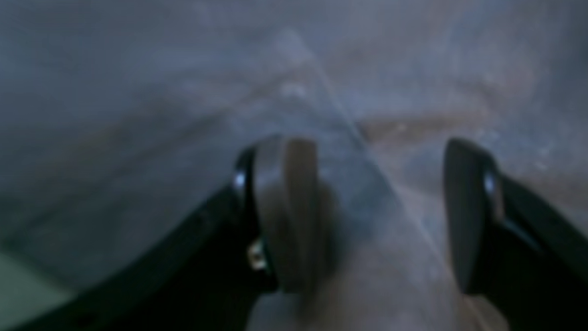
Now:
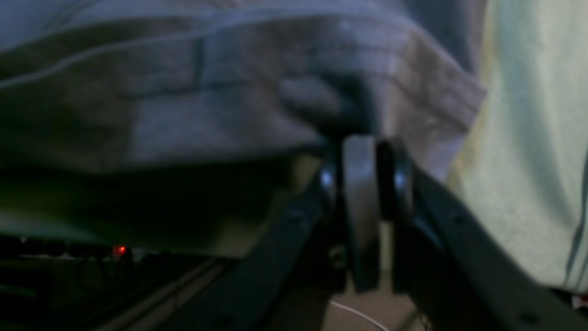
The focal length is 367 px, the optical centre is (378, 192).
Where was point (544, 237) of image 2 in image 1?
out of view
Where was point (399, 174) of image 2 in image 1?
on the gripper
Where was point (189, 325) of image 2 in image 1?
on the gripper
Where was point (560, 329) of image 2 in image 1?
on the gripper
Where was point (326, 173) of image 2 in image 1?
on the gripper
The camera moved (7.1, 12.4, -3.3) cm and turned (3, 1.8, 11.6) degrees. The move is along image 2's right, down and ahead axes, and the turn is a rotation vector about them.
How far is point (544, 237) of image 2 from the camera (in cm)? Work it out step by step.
Same point in image 1: out of view, so can't triangulate
Depth by eye ≈ 20.7 cm
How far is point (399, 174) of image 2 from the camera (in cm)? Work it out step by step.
Same point in image 1: it moves with the camera, so can't triangulate
Depth by eye ≈ 9.6 cm
